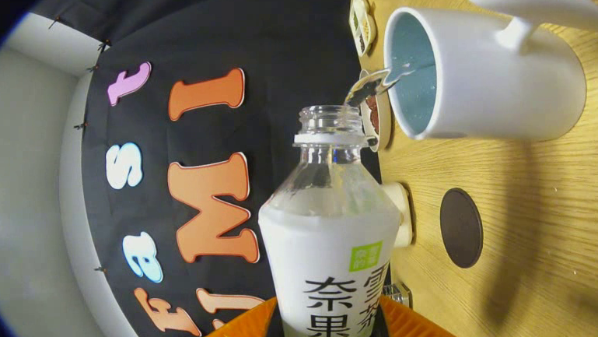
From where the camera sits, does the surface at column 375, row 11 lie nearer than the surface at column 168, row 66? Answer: Yes
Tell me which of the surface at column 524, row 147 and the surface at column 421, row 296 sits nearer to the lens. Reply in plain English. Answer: The surface at column 524, row 147 is closest.
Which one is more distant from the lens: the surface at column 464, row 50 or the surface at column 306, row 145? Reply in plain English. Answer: The surface at column 306, row 145 sits farther back.
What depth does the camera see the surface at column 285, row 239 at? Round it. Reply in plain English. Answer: Estimated at 3 in.
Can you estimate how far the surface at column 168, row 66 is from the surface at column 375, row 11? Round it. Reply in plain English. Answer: Straight line: 32 in.
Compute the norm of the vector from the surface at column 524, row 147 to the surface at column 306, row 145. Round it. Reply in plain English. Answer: approx 6 in
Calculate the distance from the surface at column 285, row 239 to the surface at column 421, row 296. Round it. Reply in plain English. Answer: 15 in or so.
